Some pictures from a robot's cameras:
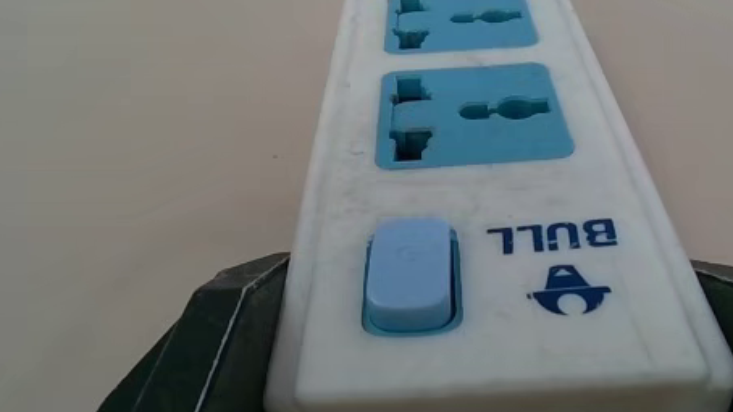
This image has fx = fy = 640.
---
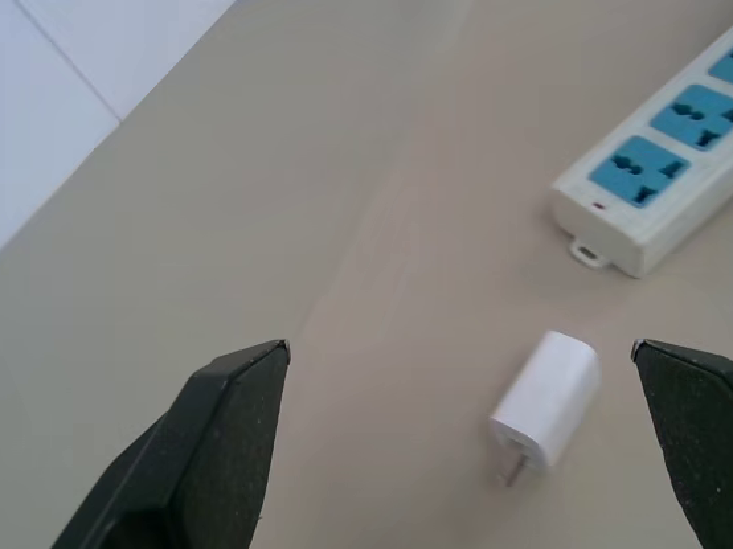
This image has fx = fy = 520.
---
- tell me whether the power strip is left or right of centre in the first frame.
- right
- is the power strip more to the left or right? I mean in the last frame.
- right
